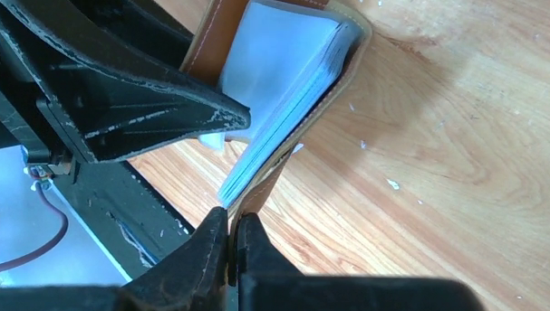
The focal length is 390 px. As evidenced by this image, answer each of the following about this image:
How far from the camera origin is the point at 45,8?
0.395 ft

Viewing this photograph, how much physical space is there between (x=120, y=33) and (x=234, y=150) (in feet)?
0.39

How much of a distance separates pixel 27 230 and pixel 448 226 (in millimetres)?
609

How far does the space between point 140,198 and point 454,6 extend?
295 mm

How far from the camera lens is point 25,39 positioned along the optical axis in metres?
0.12

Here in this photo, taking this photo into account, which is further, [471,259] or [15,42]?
[471,259]

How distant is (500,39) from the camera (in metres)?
0.17

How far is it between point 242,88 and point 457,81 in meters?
0.10

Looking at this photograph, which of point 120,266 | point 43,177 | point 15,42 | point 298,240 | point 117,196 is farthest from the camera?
point 43,177

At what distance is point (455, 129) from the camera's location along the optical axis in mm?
185

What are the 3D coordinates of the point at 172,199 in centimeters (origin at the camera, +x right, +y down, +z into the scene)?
(-8.9, 3.8, 32.9)

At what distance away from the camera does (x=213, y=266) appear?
8.8 cm

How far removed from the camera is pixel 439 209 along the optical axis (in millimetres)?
198

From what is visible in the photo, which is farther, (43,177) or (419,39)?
(43,177)

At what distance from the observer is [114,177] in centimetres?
37.7

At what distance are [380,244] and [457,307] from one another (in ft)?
0.64

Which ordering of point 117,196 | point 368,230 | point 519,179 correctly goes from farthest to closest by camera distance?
point 117,196 > point 368,230 > point 519,179

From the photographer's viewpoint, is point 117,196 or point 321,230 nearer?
point 321,230

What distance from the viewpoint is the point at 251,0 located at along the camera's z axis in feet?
0.53

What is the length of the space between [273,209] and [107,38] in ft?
0.51

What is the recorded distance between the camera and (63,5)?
0.13 meters

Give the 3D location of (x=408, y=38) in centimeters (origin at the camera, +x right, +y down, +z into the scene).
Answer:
(6.2, -5.5, 18.9)

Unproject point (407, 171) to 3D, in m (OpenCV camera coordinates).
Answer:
(0.067, 0.008, 0.203)
